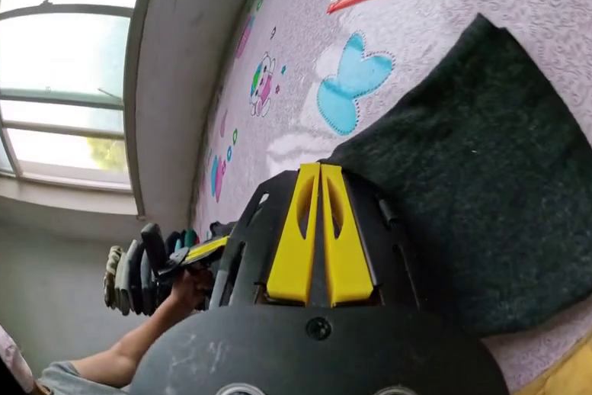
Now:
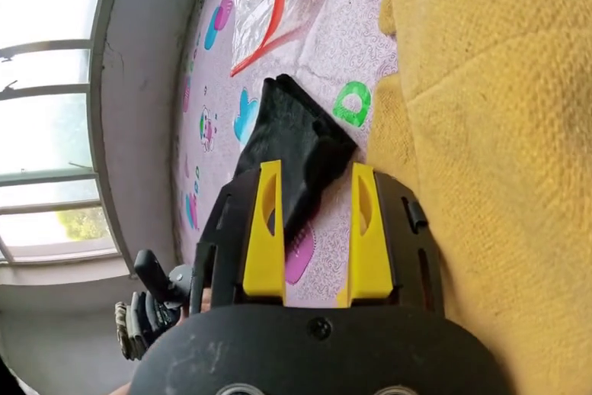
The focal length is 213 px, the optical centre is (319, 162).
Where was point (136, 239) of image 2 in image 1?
[151, 185]
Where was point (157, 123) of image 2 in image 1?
[202, 66]
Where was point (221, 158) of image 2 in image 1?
[275, 133]
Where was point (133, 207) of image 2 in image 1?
[156, 151]
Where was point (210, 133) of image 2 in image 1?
[267, 91]
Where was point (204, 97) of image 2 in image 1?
[269, 41]
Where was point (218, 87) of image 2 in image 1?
[297, 28]
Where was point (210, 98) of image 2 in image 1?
[279, 44]
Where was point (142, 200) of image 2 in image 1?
[167, 146]
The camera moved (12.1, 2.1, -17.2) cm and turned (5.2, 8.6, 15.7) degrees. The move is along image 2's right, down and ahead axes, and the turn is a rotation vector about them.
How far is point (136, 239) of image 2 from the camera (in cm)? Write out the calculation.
Same point in image 1: (151, 185)
Lens distortion: too large to triangulate
Depth ≈ 124.6 cm
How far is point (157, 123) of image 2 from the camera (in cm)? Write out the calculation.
Same point in image 1: (202, 66)
Lens distortion: too large to triangulate
Depth ≈ 104.3 cm
